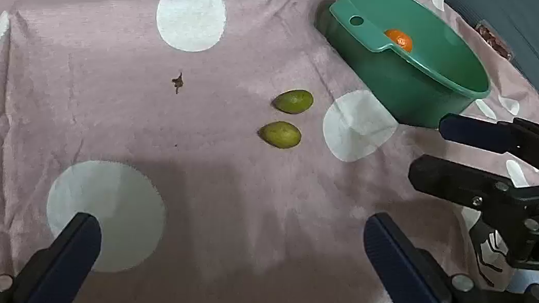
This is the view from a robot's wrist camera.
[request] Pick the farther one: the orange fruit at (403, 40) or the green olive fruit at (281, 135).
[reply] the orange fruit
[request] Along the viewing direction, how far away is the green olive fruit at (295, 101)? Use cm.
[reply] 24.7 cm
